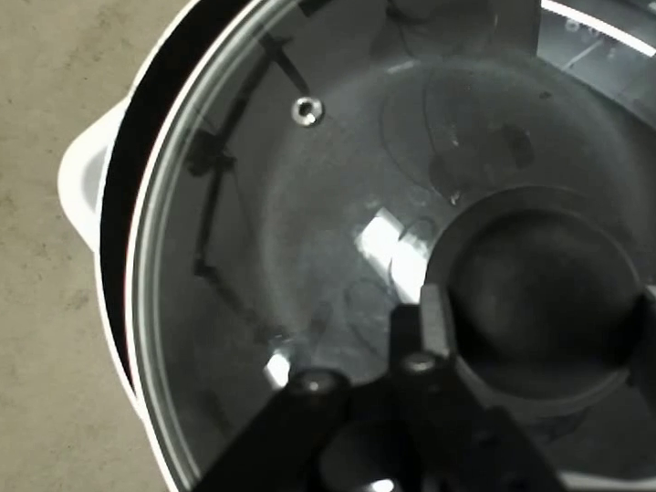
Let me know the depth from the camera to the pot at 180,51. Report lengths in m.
0.240 m
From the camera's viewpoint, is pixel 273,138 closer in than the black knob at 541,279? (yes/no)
No
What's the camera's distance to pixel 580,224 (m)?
0.156 m
